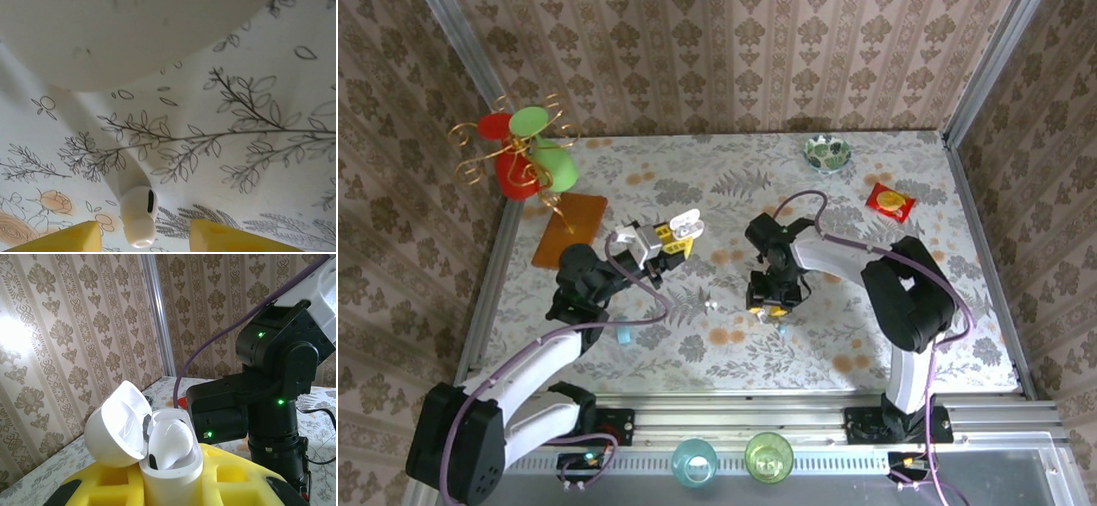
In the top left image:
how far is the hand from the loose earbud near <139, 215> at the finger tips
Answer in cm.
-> 0.7 cm.
